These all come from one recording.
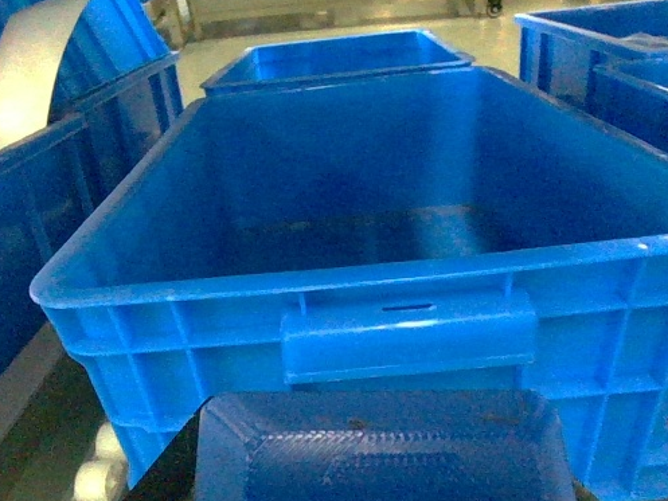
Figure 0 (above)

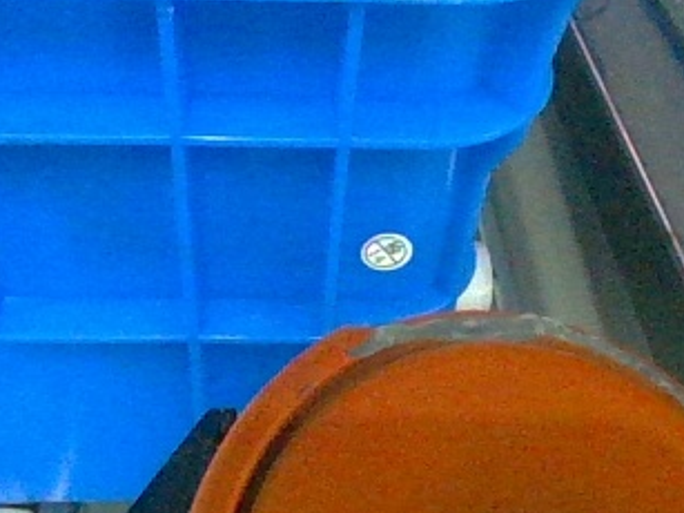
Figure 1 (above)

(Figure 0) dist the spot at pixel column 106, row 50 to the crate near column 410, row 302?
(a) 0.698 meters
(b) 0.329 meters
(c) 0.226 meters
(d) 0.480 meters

(a) 0.698 meters

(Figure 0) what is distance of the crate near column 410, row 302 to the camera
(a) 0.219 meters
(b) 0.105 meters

(a) 0.219 meters

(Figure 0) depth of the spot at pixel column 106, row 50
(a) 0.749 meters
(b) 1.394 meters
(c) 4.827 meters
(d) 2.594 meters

(a) 0.749 meters

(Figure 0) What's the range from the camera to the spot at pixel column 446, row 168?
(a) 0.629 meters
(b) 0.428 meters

(a) 0.629 meters

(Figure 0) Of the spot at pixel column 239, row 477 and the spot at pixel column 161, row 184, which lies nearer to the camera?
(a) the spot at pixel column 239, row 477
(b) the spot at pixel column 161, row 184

(a) the spot at pixel column 239, row 477

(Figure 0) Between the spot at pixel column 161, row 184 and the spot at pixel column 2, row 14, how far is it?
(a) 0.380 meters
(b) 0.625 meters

(a) 0.380 meters

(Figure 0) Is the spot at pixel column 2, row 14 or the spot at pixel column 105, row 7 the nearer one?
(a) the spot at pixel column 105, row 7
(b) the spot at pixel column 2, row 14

(b) the spot at pixel column 2, row 14

